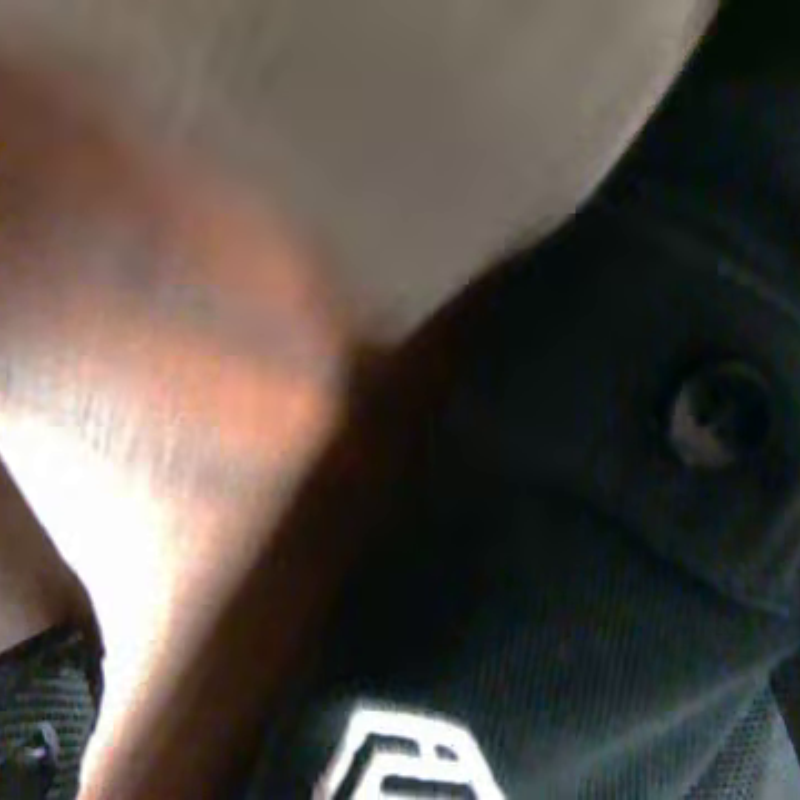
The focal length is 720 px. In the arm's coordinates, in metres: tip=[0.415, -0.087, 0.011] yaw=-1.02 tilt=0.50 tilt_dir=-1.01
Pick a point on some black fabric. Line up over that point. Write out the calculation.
Black fabric: at (550, 596)
Spot straight below the gripper: (385, 590)
Error right in the image ≈ 0.020 m
Error up in the image ≈ 0.000 m
Image right, in the arm's axes = (cos(yaw), sin(yaw)) = (cos(-1.02), sin(-1.02)) = (0.523, -0.852)
Image up, in the arm's axes = (-sin(yaw), cos(yaw)) = (0.852, 0.523)
Move = error right · image right + error up · image up = 0.020 · (0.523, -0.852) + 0.000 · (0.852, 0.523) = (0.010, -0.017) m
Goal = tip + move = (0.415, -0.087) + (0.010, -0.017) = (0.425, -0.104) m
Length of the move = √(0.010² + (-0.017)²) = 0.01972 m
Lined up before moving (within 0.02 m)? 0.01972 < 0.02, so yes
